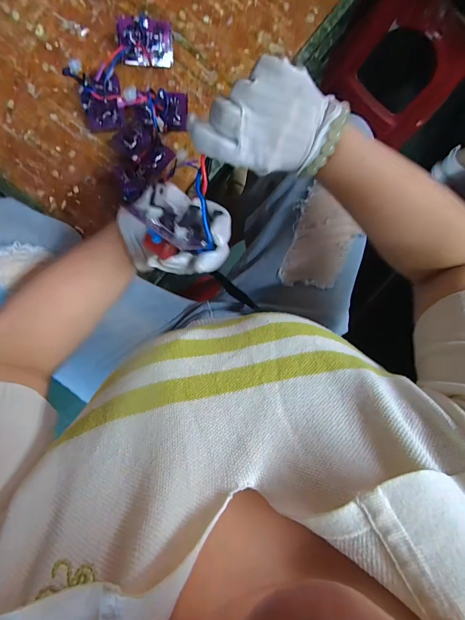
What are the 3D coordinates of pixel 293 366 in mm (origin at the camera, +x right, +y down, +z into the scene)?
(45, 42, 237)

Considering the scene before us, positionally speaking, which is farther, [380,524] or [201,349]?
[201,349]

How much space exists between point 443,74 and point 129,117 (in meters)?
0.848

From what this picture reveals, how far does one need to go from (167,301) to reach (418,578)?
0.430 metres

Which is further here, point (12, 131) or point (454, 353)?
point (12, 131)

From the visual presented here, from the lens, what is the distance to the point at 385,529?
5.52 inches

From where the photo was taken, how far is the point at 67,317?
1.063ft

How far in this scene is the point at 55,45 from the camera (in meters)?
0.586

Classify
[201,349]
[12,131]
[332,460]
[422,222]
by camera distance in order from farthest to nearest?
[12,131] → [422,222] → [201,349] → [332,460]

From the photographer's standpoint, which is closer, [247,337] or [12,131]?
[247,337]

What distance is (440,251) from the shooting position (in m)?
0.303

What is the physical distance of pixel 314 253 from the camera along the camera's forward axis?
46.9 centimetres

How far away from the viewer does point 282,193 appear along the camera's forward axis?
0.480m

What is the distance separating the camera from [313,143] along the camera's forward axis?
297 mm

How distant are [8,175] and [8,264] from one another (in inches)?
12.73

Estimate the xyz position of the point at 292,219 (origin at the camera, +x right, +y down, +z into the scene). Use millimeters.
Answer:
(90, -135, 476)

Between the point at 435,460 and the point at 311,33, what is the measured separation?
2.690ft

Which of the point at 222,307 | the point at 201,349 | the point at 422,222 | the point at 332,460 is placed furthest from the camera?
the point at 222,307

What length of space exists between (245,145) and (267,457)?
9.55 inches

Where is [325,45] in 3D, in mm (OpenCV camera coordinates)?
(230, -654, 786)

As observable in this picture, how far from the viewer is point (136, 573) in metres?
0.141

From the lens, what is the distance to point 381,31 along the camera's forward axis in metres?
0.842

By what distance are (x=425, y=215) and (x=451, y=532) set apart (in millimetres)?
265
